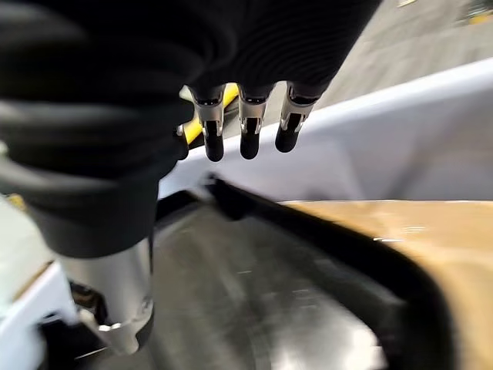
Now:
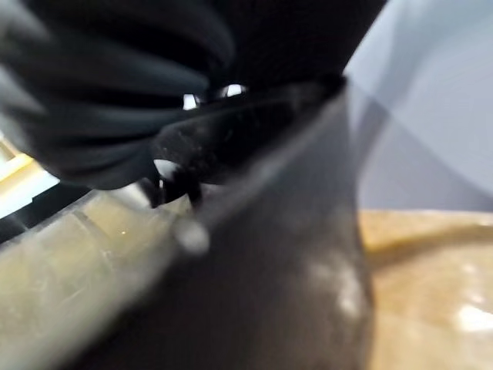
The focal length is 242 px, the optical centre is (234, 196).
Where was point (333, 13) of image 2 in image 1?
on the gripper
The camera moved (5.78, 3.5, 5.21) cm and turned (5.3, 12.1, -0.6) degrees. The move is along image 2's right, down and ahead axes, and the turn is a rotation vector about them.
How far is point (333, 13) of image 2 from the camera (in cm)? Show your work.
In image 1: it moves with the camera, so can't triangulate
Depth by eye ≈ 6.1 cm
